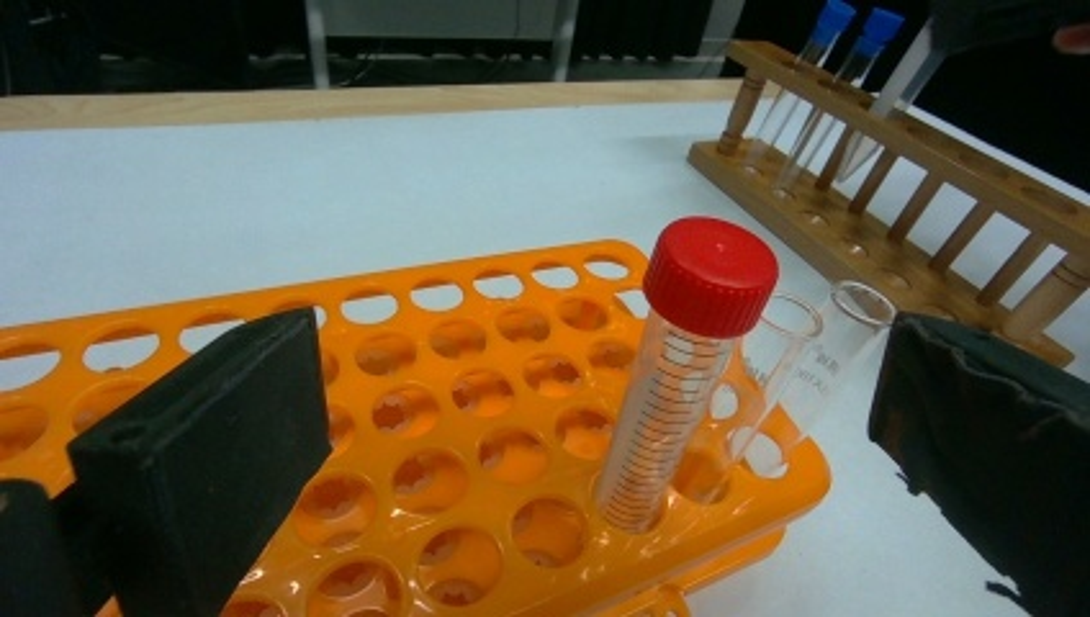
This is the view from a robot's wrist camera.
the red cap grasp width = 1.9 cm
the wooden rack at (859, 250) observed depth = 32.6 cm
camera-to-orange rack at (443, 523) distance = 13.0 cm
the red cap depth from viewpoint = 8.7 cm
